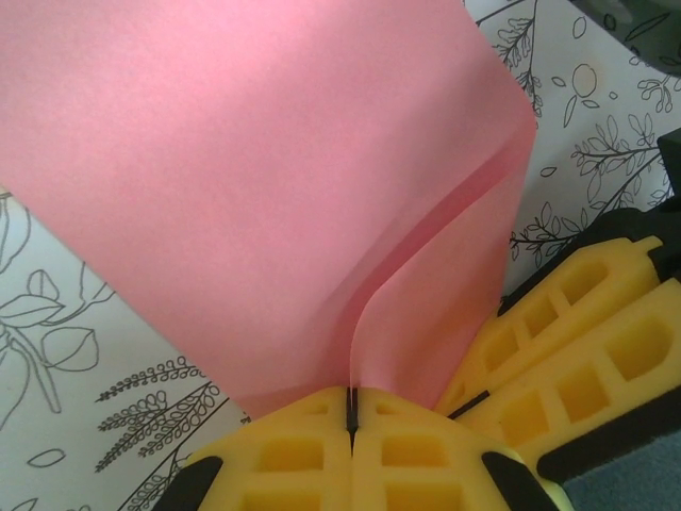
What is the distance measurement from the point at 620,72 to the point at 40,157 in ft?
0.474

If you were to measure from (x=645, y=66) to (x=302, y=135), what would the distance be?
0.108 metres

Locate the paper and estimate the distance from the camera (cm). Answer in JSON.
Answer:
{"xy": [266, 192], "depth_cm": 8.5}

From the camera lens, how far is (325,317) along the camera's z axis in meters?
0.091

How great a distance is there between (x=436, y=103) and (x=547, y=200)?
0.042 metres

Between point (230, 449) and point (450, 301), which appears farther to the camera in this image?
point (450, 301)

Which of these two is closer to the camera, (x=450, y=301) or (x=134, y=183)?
(x=134, y=183)

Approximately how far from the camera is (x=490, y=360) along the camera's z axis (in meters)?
0.098

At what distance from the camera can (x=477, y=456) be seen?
0.061m

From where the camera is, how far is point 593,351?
0.071 metres

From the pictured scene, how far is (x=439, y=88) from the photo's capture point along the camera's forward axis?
0.098m

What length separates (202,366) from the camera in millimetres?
84

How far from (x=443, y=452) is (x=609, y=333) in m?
0.035

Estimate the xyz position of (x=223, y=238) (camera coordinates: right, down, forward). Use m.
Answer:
(-0.024, -0.003, 0.083)

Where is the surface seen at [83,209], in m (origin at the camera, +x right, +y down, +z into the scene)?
(-0.047, -0.008, 0.074)

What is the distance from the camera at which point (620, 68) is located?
118mm

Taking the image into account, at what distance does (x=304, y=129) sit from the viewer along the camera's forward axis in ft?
0.285

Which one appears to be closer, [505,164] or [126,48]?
[126,48]
